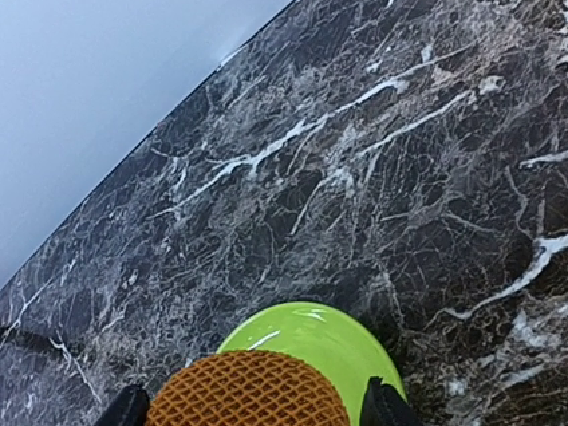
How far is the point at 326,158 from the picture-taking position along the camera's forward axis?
31.2cm

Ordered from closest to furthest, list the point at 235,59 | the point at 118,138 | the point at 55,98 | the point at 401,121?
the point at 401,121, the point at 235,59, the point at 55,98, the point at 118,138

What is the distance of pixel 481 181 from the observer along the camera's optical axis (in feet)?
0.757

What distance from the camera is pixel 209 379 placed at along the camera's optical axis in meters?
0.086

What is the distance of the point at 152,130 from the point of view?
1.776ft

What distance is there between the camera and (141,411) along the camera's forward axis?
0.088 m

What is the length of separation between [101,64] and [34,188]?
0.764 ft

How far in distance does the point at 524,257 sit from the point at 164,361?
27.6 cm

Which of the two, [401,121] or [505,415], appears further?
[401,121]

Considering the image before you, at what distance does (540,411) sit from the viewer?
171 millimetres

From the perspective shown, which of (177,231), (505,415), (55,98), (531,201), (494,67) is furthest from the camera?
(55,98)

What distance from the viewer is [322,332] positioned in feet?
0.826

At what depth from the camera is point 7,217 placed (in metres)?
0.609

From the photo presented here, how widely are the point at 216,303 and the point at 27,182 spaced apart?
39.3 cm

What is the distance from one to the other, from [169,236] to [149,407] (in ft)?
1.076

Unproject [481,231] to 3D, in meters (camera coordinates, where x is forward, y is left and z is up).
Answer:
(0.222, -0.102, -0.010)

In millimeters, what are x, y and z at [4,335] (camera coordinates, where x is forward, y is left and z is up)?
(628, 444, -207)

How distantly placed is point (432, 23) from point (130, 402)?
0.968ft

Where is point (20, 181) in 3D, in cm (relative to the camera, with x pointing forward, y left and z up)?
(55.7, 36.0, 3.8)

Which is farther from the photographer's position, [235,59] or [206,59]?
[206,59]

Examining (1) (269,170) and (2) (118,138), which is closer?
(1) (269,170)

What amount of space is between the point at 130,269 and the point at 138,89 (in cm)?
20.5

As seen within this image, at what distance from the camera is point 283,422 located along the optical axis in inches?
3.10
